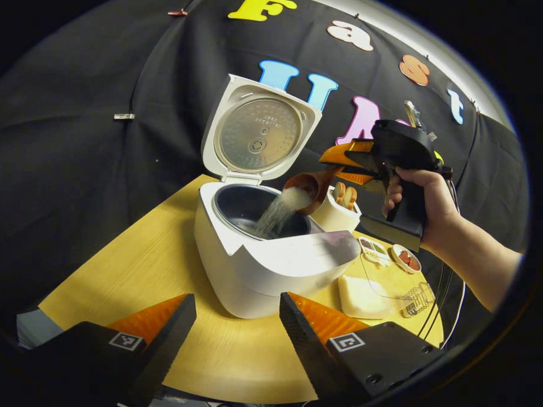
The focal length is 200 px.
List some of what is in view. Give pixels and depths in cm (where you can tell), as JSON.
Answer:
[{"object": "wooden spoon", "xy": [309, 186]}, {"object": "worktop", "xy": [132, 272], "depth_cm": 26.9}, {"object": "rice cooker", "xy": [265, 260], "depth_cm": 20.3}]

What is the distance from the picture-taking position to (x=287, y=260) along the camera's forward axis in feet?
0.707

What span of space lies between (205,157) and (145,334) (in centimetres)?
35.2

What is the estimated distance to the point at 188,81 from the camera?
23.33 inches

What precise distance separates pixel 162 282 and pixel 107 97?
75.0 cm

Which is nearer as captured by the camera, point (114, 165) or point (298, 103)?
point (298, 103)

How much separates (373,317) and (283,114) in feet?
1.905

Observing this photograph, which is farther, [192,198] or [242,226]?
[192,198]

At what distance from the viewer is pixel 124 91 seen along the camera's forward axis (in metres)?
0.475

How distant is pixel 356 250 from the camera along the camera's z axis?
29.3cm

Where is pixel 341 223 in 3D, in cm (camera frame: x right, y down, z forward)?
(21.3, 6.6, 55.5)

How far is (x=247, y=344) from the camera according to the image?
9.40 inches

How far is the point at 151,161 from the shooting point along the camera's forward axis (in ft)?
2.395

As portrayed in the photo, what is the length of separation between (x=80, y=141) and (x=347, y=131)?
1.034 meters

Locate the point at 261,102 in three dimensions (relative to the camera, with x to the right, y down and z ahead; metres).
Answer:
(-0.010, -0.223, 0.328)

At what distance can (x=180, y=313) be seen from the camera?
9.9 centimetres

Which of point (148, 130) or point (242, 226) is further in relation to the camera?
point (148, 130)

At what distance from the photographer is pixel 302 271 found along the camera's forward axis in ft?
0.688
